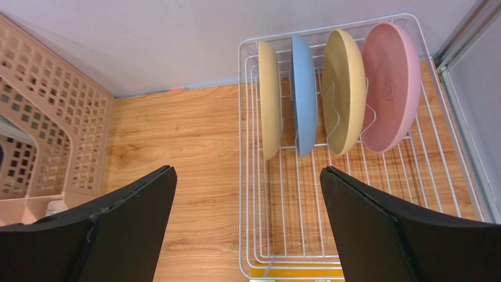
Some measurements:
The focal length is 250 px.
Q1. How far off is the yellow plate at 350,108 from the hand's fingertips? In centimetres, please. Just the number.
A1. 23

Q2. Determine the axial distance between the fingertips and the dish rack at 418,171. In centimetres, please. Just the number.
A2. 16

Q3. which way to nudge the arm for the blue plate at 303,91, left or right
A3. right

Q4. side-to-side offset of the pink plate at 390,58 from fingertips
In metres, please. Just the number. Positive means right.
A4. +0.21

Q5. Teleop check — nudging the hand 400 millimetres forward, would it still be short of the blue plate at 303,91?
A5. No.

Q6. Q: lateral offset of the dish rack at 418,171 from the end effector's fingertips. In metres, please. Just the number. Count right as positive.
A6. +0.30

